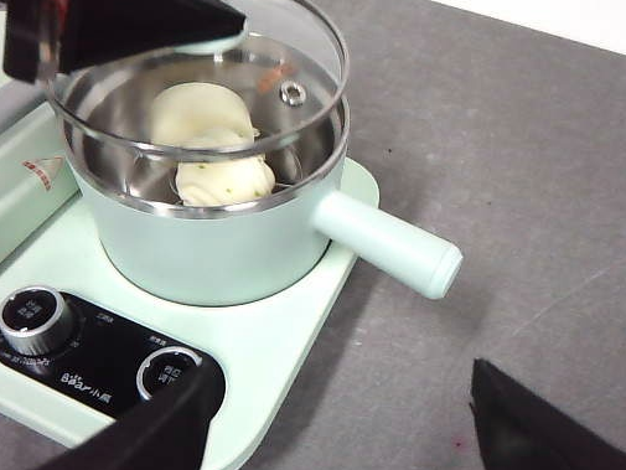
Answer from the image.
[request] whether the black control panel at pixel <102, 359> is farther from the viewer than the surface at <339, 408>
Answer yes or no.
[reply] No
